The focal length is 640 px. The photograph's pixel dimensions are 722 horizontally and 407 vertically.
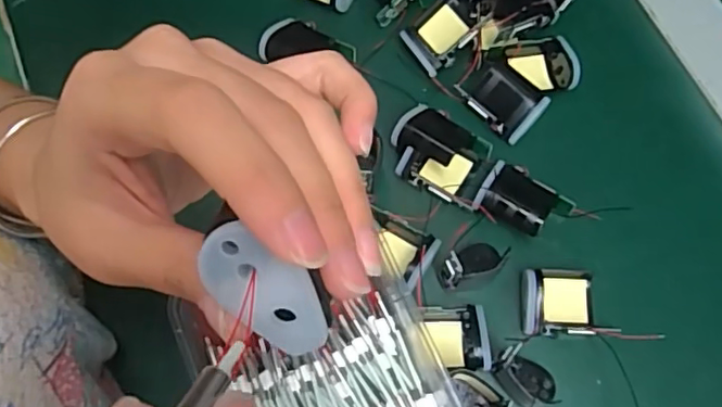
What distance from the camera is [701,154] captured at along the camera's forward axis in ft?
1.257

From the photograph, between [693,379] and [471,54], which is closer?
[693,379]

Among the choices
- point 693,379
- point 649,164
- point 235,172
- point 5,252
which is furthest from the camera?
point 649,164

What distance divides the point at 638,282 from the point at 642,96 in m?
0.123

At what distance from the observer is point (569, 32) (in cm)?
41.1

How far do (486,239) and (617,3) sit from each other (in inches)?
7.57

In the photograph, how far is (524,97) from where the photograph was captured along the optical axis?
0.383m

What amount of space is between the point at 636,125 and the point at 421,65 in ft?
0.457

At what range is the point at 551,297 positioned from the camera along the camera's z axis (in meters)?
0.352

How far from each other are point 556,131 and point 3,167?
29.8cm

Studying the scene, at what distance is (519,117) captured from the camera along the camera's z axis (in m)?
0.383

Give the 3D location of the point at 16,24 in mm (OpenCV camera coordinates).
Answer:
(-235, -122, 443)

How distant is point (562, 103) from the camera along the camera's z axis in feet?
1.305

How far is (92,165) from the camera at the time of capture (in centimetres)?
16.1

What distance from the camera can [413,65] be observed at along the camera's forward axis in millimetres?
410

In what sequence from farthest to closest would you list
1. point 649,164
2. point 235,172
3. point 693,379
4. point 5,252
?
point 649,164, point 693,379, point 5,252, point 235,172

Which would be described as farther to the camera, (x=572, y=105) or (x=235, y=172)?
(x=572, y=105)

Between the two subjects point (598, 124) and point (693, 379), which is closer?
point (693, 379)

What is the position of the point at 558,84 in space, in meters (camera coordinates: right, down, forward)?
(0.126, -0.076, 0.402)

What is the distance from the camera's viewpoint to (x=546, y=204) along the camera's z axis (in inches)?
14.46

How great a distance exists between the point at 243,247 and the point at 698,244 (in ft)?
1.041

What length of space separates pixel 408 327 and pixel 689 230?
17.7 cm

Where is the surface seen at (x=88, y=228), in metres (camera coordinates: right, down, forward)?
(-0.071, 0.007, 0.167)
